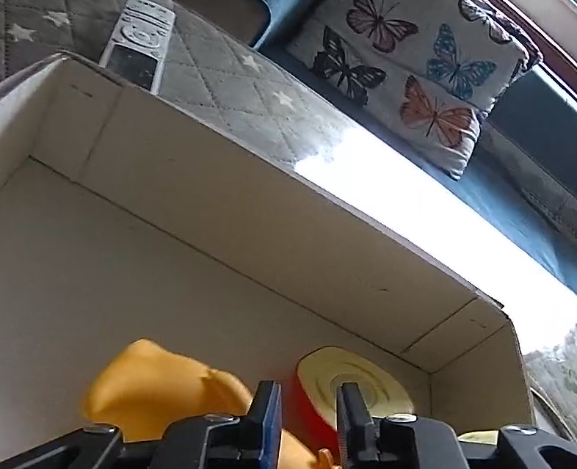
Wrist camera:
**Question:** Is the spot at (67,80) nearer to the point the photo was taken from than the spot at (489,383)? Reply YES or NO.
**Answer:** YES

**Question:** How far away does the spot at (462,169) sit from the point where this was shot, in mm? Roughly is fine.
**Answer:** 1483 millimetres or so.

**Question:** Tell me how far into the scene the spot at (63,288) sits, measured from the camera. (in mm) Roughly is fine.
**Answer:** Its depth is about 215 millimetres.

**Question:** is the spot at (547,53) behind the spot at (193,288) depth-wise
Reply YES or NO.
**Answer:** YES

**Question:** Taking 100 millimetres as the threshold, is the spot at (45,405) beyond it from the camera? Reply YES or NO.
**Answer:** YES

